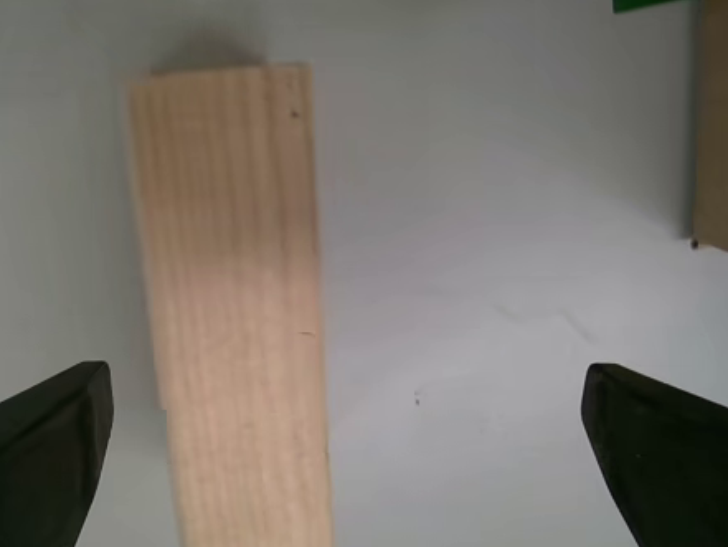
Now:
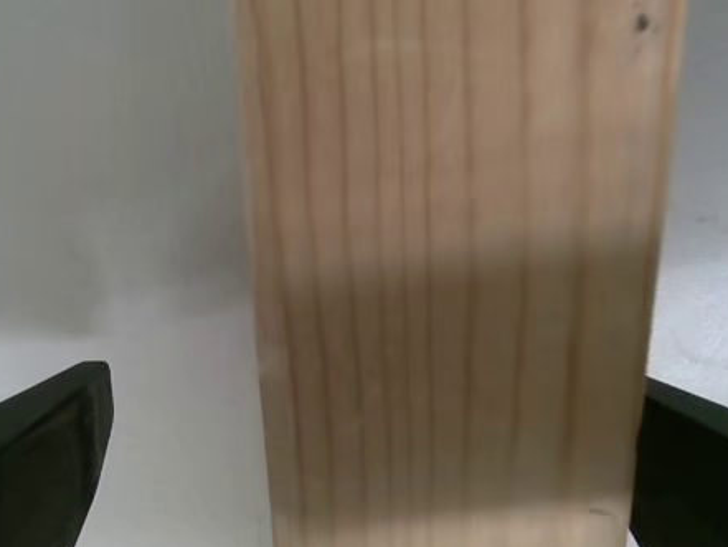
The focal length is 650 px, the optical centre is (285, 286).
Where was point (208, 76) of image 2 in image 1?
[115, 118]
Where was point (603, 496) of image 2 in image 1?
[308, 324]
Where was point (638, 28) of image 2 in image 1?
[293, 116]
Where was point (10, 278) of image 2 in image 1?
out of view
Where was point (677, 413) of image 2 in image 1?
on the gripper
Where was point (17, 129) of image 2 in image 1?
out of view
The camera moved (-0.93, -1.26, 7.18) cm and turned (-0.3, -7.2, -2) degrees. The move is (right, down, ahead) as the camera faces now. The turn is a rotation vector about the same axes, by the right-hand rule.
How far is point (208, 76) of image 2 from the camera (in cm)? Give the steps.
Same point in image 1: (115, 118)
Lens distortion: small
Corrected for the turn = (115, 118) rotated by (0.3, 7.2, 2) degrees = (206, 114)
Disparity in y = 114 - 76 = 38 px
Pixels from centre = 114 - 286 = -172 px
Depth = (focal length * move down - pixels from centre * move ahead) / disparity = (650 * (-1.26) - (-172) * 7.18) / 38 = (-819 - (-1234.96)) / 38 = 415.96 / 38 = 10.9 cm
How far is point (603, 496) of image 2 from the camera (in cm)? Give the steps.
Same point in image 1: (308, 324)
Lens distortion: small
Corrected for the turn = (308, 324) rotated by (0.3, 7.2, 2) degrees = (389, 323)
Disparity in x = 389 - 603 = -214 px
Pixels from centre = 389 - 285 = 104 px
Depth = (focal length * move right - pixels from centre * move ahead) / disparity = (650 * (-0.93) - 104 * 7.18) / (-214) = (-604.5 - 746.72) / (-214) = -1351.22 / (-214) = 6.3 cm
